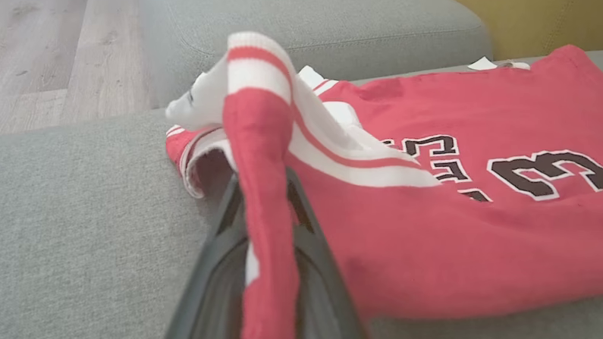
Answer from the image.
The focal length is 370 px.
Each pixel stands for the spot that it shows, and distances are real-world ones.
The estimated distance from the point at 482,30 to the point at 510,78 is 357mm.
In the real scene, the point at 576,263 and the point at 586,299 are separated by 25mm, point to point.
In camera coordinates, the point at 35,9 has a depth of 1489mm.
The distance between the lens and the point at 72,238 is 188mm.
The actual distance between the point at 161,235 and the point at 72,238 is close to 48mm.
The camera is separated from the point at 576,263 by 175mm.
From where the picture was taken, the point at 586,299 is about 185mm away.
Out of the point at 482,30 and the point at 161,235, closest to the camera is the point at 161,235.
